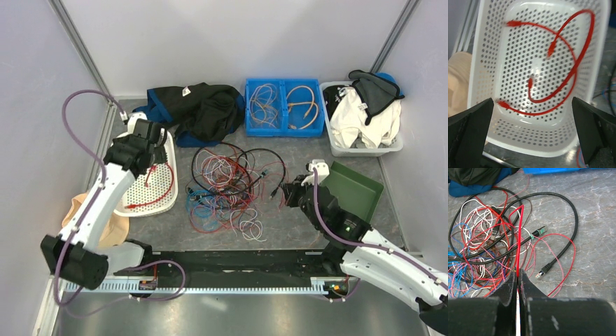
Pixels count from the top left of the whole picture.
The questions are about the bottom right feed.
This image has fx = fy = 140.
The image puts the black lead at (571, 203) at a depth of 13.3 inches.
From where the picture was taken, the surface at (585, 239) is about 12.0 inches away.
Measured from the camera, the surface at (499, 224) is 13.7 inches away.
Seen from the camera, of the surface at (496, 260) and the surface at (594, 285) the further one is the surface at (496, 260).
